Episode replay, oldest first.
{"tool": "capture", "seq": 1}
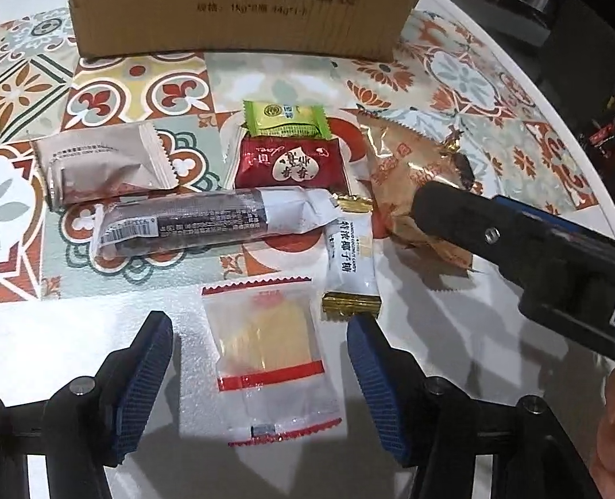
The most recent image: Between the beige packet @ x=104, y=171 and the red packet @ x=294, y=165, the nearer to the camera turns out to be the beige packet.
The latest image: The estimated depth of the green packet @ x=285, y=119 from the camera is 6.9 inches.
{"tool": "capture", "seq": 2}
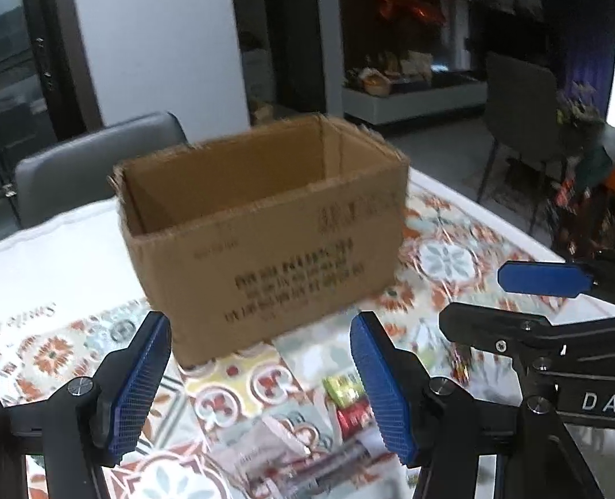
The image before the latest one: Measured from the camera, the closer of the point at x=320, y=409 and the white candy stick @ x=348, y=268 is the point at x=320, y=409.
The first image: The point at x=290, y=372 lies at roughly 4.9 inches from the camera.
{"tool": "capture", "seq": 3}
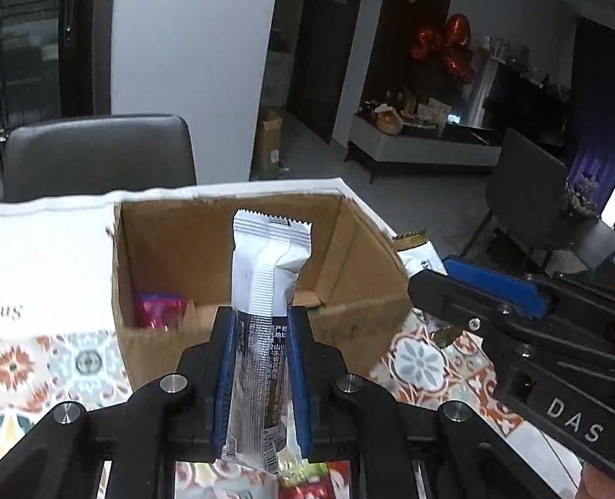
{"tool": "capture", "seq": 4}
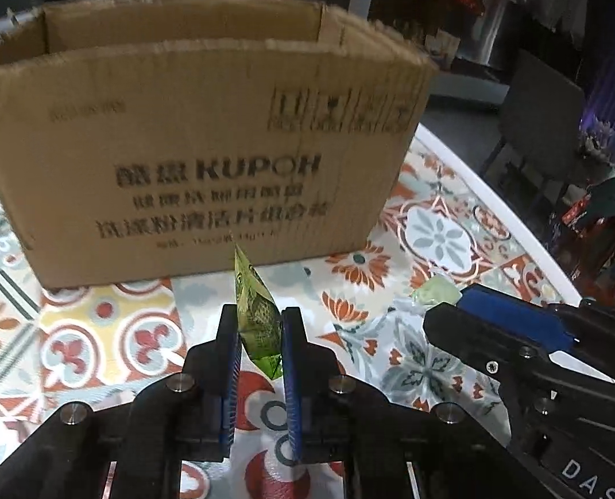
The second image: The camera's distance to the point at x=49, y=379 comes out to 10.8 inches.
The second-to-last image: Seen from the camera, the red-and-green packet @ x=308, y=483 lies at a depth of 10.2 inches.
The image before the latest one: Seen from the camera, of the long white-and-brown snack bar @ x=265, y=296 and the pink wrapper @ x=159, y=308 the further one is the pink wrapper.
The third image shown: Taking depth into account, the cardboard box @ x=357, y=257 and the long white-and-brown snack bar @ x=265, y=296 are 10.0 inches apart.
